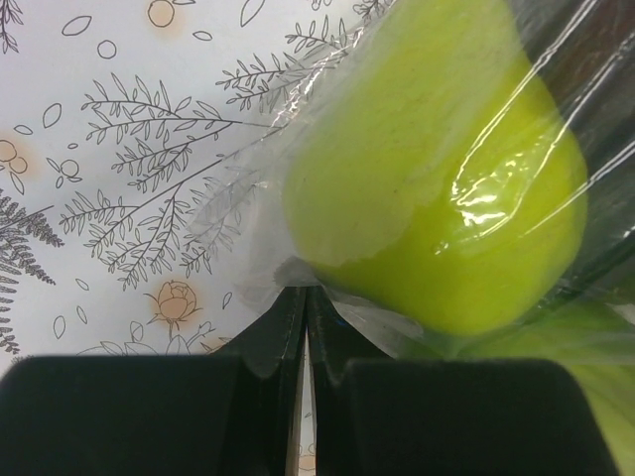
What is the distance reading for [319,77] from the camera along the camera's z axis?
0.426ft

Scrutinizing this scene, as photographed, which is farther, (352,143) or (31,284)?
(31,284)

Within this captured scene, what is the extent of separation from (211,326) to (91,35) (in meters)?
0.116

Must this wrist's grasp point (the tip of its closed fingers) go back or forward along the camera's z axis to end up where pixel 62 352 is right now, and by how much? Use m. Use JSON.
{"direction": "forward", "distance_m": 0.026}

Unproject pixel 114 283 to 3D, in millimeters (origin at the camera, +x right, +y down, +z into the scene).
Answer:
(-81, 17, 161)

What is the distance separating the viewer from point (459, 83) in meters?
0.087

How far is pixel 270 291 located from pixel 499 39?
11.5 cm

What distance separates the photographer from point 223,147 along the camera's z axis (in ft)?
0.457

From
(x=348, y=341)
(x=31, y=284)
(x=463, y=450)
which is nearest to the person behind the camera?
(x=463, y=450)

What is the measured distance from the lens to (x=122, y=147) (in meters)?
0.140

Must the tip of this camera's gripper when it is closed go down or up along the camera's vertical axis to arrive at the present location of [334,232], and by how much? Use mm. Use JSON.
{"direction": "up", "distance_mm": 20}

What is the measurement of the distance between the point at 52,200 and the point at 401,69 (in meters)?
0.136

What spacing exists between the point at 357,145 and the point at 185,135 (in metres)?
0.074

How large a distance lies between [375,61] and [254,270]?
0.300 ft

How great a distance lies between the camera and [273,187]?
14.4 centimetres

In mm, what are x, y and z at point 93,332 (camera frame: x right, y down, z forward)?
(-95, 40, 170)

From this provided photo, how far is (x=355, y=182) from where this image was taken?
0.093 metres

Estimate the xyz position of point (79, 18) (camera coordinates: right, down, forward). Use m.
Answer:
(-0.075, -0.073, 0.126)

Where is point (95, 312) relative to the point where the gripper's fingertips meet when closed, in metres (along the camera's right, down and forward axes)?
(-0.091, 0.013, 0.017)

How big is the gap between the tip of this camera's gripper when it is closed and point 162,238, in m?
0.060

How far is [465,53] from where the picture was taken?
88 mm

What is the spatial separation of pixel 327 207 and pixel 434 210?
0.026 meters

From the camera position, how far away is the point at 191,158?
14.1cm

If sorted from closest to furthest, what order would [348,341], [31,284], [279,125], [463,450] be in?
1. [463,450]
2. [348,341]
3. [279,125]
4. [31,284]

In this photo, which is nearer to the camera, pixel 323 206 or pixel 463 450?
pixel 463 450

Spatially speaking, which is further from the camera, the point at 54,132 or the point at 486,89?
the point at 54,132

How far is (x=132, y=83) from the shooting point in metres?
0.132
